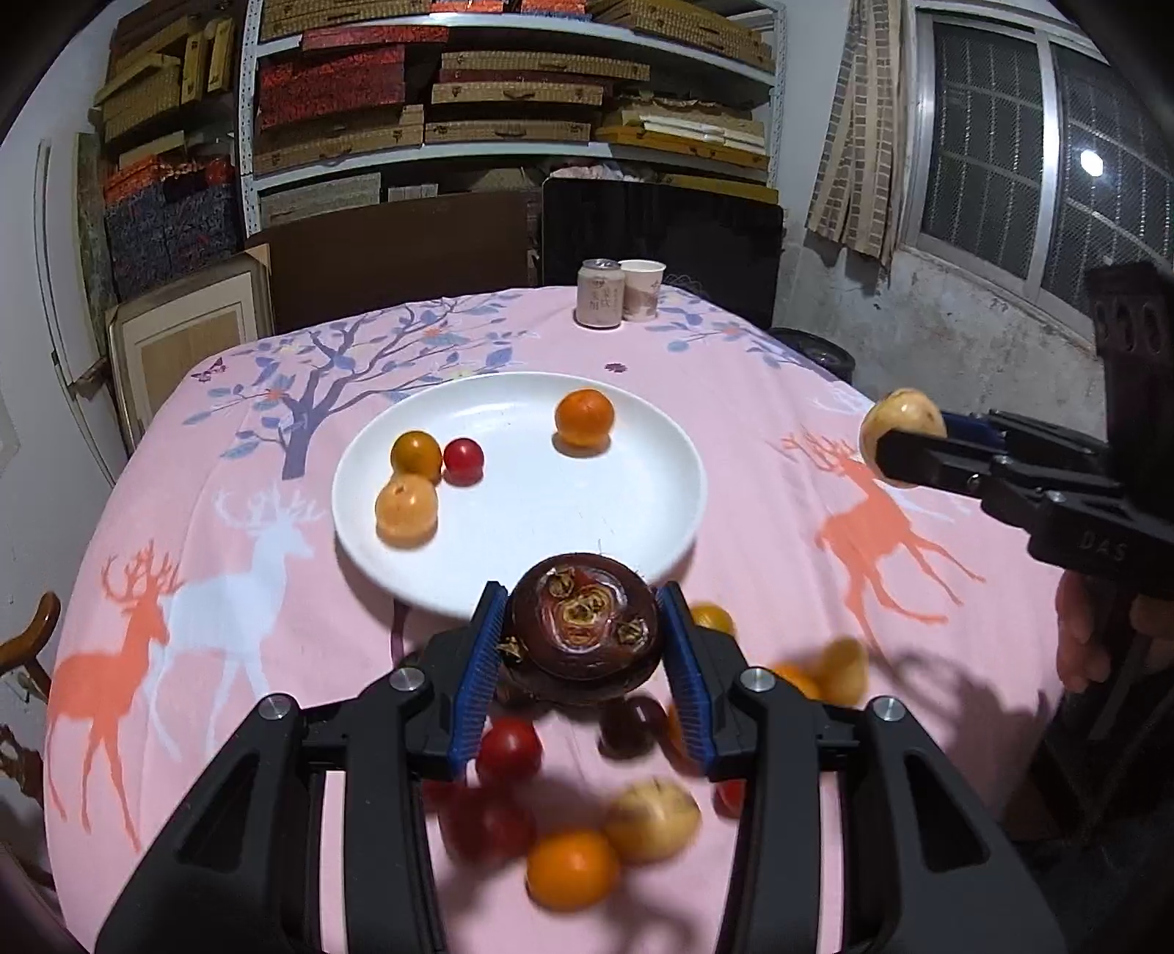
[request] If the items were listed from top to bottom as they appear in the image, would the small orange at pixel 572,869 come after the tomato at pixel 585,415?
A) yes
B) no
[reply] A
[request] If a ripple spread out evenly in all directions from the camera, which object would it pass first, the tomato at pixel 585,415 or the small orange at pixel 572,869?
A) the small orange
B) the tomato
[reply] A
